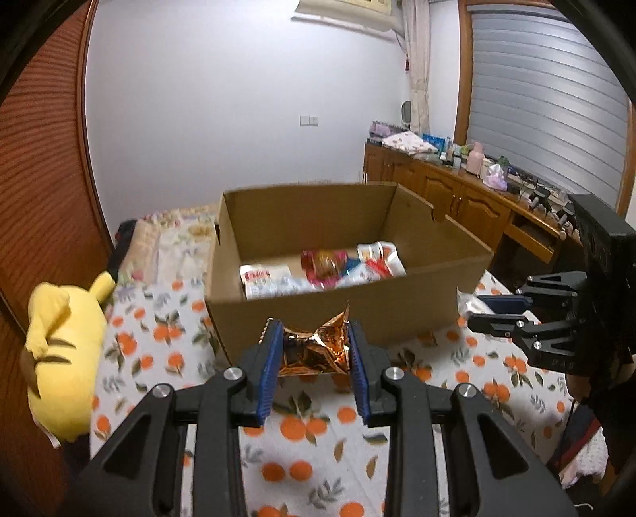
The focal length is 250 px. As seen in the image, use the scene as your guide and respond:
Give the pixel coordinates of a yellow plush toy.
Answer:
(63,349)

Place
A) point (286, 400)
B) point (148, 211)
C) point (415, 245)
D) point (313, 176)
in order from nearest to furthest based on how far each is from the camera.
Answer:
1. point (286, 400)
2. point (415, 245)
3. point (148, 211)
4. point (313, 176)

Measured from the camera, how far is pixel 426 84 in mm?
1525

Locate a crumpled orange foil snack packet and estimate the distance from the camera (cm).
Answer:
(314, 348), 11.3 cm

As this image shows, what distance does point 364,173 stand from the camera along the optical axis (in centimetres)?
224.3

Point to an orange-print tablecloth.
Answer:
(302, 429)

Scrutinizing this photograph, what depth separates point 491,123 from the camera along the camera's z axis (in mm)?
1250

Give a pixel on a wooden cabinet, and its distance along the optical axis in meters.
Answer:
(454, 189), 1.333 meters

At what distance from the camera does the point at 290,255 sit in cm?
41.8

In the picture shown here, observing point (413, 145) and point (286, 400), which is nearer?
point (286, 400)

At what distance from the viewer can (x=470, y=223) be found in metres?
1.278

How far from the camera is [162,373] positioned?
218mm

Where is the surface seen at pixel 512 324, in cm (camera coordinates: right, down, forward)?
(16.4, 5.0, 15.2)

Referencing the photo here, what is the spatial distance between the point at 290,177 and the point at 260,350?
213.8 centimetres

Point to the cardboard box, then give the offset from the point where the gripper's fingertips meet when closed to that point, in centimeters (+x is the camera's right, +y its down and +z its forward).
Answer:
(384, 308), offset (6.2, 0.5, 8.4)

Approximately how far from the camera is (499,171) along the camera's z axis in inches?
43.69

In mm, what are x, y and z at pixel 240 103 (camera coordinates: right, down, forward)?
(-589, -1234, 1524)

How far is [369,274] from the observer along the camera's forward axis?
347mm

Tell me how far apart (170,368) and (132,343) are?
0.077 meters

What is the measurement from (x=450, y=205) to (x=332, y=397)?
1548mm

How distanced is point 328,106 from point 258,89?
0.626 meters

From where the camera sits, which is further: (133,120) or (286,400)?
(133,120)
